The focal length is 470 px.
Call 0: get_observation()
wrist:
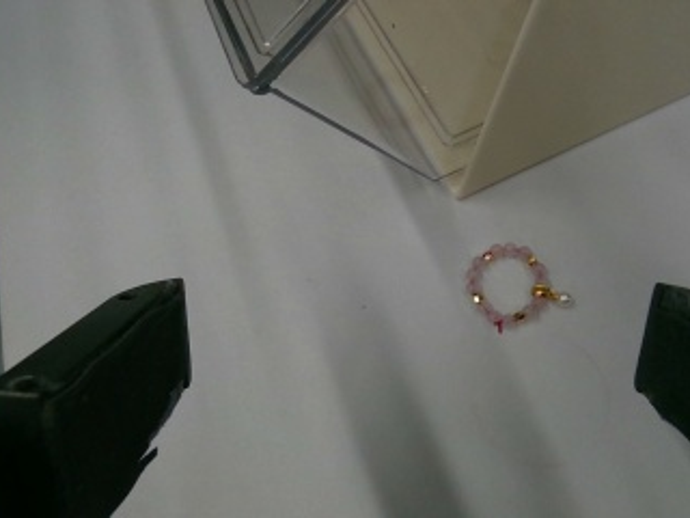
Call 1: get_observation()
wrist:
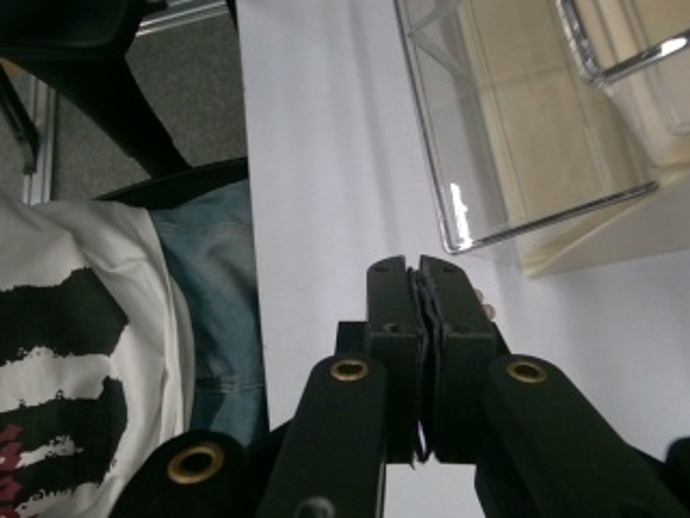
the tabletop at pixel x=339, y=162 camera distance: 34 centimetres
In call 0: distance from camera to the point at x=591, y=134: 16 centimetres
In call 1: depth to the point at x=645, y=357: 27 centimetres
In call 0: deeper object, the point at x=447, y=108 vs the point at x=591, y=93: The point at x=447, y=108
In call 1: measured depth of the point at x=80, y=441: 38 centimetres
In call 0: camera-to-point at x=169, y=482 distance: 15 centimetres
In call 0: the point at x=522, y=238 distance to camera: 16 centimetres
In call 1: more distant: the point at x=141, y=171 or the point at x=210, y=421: The point at x=141, y=171
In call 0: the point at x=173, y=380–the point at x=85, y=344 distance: 2 centimetres
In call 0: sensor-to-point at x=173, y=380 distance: 8 centimetres
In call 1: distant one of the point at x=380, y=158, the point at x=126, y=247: The point at x=126, y=247
